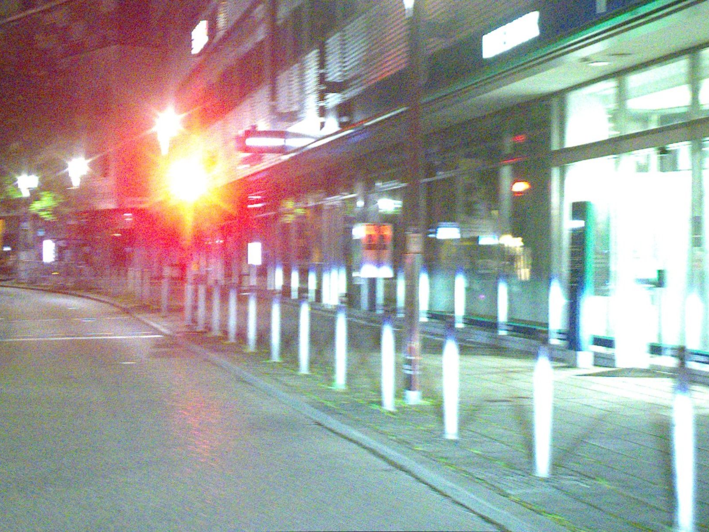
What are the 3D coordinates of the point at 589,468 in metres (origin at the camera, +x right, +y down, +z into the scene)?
(1.53, 1.31, 9.90)

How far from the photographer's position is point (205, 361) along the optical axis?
20.7 meters

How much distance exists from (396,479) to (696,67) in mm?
8736

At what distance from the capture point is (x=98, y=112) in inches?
2824

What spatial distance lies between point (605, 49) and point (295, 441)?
17.7ft

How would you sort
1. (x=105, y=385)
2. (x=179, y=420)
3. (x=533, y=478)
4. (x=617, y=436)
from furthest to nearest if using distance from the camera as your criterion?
(x=105, y=385) → (x=179, y=420) → (x=617, y=436) → (x=533, y=478)

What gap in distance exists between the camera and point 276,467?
35.2ft

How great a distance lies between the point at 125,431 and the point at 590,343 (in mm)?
6699

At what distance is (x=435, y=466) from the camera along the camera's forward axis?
9990mm

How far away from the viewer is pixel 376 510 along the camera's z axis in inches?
349

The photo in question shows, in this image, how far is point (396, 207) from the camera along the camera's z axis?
2969 centimetres

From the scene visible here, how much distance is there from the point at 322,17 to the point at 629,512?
77.9 ft

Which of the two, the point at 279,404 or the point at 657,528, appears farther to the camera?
the point at 279,404

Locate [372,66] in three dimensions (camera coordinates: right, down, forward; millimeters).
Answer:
(298, -3215, 24664)

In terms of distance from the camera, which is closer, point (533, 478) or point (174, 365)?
point (533, 478)

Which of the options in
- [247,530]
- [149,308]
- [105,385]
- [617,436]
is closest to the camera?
[247,530]

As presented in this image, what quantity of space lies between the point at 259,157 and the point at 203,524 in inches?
1133

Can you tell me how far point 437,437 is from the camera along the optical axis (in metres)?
11.4

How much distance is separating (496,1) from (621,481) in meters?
9.92

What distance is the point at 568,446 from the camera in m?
10.9

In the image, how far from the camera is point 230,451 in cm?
1147

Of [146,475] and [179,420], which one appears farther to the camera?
[179,420]

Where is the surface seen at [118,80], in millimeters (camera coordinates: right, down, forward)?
(-11361, -8903, 73260)
